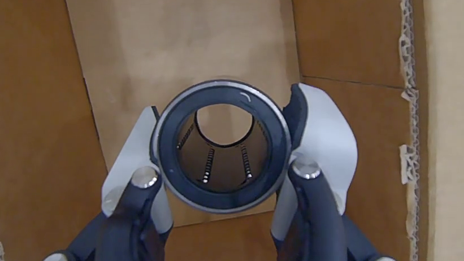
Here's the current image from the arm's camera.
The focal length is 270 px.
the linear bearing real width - 49 millimetres
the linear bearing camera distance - 97 millimetres
